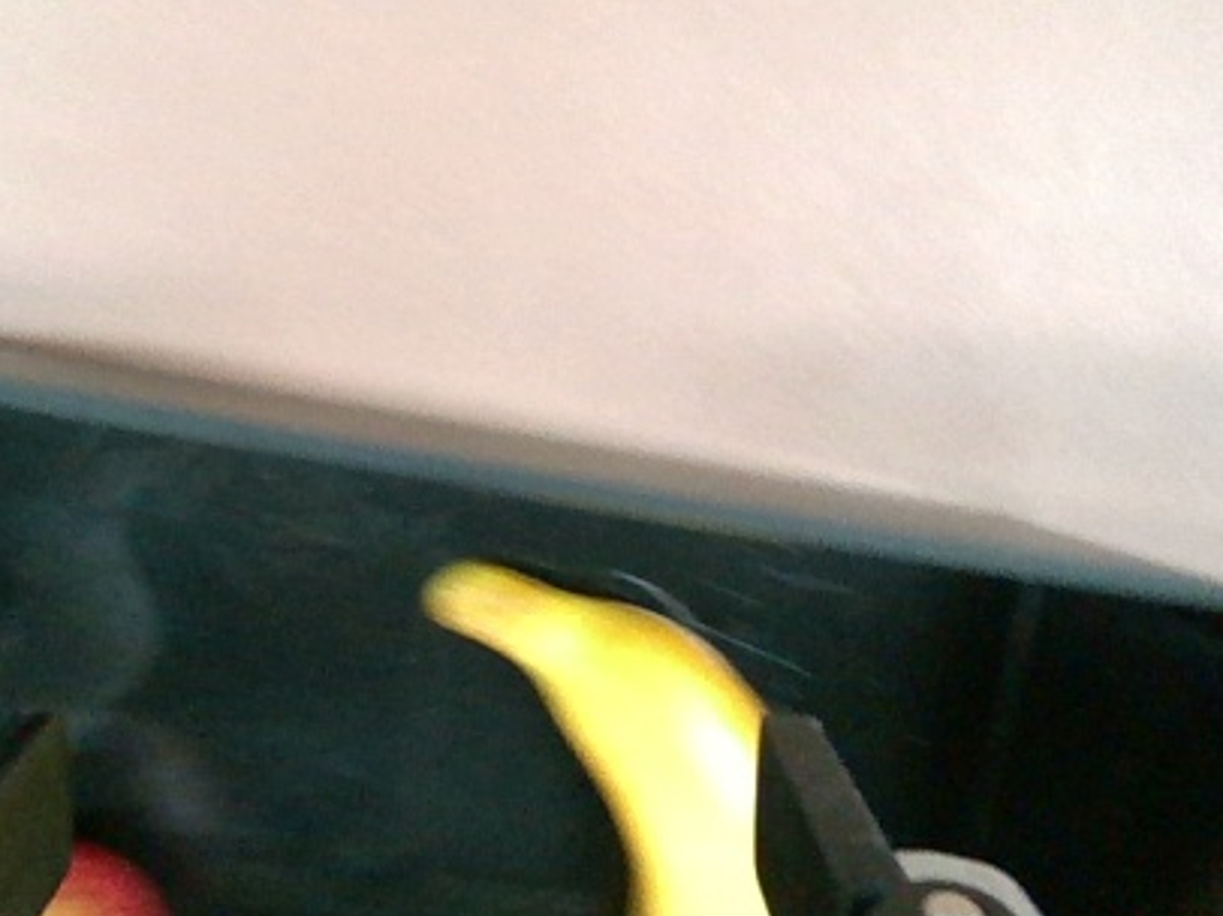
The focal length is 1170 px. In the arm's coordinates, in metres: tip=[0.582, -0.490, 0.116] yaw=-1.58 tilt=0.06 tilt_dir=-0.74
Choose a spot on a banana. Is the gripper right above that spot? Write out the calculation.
Banana: at (652, 709)
Where the gripper would land: (425, 575)
Gap right in the picture ≈ 0.050 m
Gap up in the picture ≈ -0.025 m
Picture right, in the arm's axes = (cos(yaw), sin(yaw)) = (cos(-1.58), sin(-1.58)) = (-0.009, -1.000)
Picture up, in the arm's axes = (-sin(yaw), cos(yaw)) = (1.000, -0.009)
Move = gap right × picture right + gap up × picture up = 0.050 × (-0.009, -1.000) + (-0.025) × (1.000, -0.009) = (-0.025, -0.050) m
Target = tip + move = (0.582, -0.490) + (-0.025, -0.050) = (0.557, -0.540) m
Length of the move = √((-0.025)² + (-0.050)²) = 0.056 m
Lined up (within 0.02 m)? 0.056 ≥ 0.02, so no
